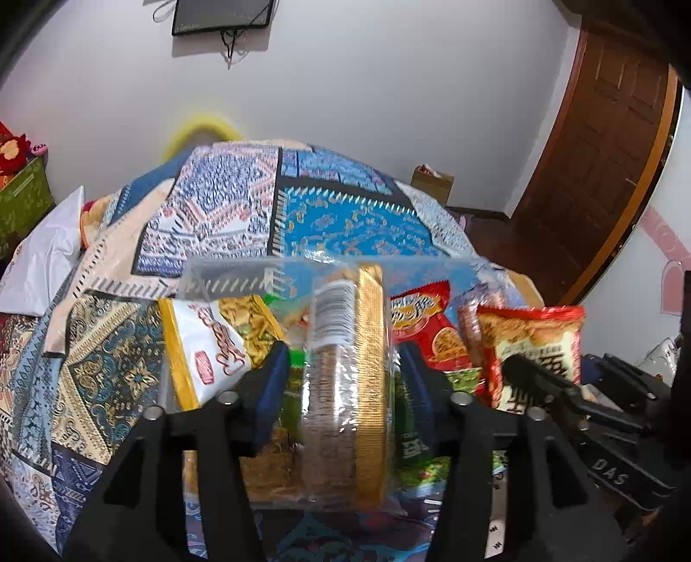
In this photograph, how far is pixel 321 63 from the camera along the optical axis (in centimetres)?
84.6

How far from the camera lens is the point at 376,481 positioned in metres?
0.078

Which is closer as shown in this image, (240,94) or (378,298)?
(378,298)

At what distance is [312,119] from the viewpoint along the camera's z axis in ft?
3.401

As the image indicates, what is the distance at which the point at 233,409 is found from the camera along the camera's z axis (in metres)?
0.069

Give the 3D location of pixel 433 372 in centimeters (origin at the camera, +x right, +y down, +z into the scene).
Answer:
(3.3, 3.5, 9.1)

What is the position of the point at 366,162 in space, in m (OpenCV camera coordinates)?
(0.108, -0.601, 1.281)

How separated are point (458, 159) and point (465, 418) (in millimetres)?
1672

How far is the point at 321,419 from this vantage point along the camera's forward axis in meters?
0.089

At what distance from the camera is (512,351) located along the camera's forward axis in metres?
0.130

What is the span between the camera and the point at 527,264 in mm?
1606

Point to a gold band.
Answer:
(371, 382)

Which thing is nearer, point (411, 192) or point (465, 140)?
point (411, 192)

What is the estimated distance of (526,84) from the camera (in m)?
1.032

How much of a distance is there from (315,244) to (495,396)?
0.229 metres

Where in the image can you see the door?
(605,151)

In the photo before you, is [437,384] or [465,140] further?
[465,140]

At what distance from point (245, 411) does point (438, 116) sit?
1508mm

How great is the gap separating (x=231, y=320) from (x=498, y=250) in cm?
184.4
